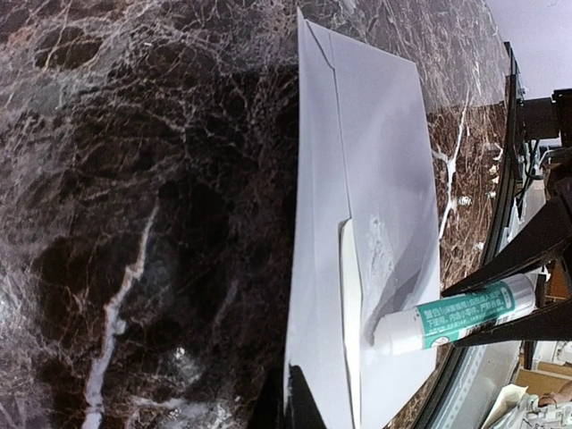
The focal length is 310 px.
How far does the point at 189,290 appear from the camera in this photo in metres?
0.089

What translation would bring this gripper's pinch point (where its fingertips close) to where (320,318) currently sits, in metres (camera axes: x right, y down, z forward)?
(0.015, -0.012, 0.028)

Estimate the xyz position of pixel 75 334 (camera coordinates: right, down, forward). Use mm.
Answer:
(-57, 33, 68)

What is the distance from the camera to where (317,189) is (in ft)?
0.385

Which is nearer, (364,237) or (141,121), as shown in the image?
(141,121)

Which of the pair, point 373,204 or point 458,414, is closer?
point 373,204

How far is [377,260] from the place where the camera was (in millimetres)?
142

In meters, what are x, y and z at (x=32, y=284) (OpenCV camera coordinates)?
(-0.065, 0.018, 0.062)

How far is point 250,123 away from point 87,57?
5.7 centimetres

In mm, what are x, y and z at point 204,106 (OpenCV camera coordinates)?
(-23, -34, 90)

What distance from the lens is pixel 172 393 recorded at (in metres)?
0.085

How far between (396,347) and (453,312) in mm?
32

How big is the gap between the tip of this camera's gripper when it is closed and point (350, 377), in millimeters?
61

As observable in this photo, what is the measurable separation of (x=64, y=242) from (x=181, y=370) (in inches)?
2.11

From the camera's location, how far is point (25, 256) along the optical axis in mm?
61

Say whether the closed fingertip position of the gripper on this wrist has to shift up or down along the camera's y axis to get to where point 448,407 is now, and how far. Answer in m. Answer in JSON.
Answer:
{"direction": "down", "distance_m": 0.132}

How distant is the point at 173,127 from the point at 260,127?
0.100 ft

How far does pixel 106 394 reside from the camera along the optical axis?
0.072 meters

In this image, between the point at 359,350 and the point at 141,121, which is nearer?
the point at 141,121

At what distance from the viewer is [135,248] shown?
0.079 meters

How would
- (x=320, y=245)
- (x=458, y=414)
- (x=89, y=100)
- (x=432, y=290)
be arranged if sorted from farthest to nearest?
(x=458, y=414)
(x=432, y=290)
(x=320, y=245)
(x=89, y=100)

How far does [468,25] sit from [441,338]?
1.078ft

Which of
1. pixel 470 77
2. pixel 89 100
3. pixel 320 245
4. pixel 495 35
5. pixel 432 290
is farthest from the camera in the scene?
pixel 495 35

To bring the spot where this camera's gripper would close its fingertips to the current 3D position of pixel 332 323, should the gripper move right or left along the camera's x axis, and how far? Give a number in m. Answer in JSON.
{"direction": "right", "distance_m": 0.021}

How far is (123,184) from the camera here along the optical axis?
0.077 metres

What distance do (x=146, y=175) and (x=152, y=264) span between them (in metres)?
0.025

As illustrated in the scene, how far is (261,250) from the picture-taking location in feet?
0.340
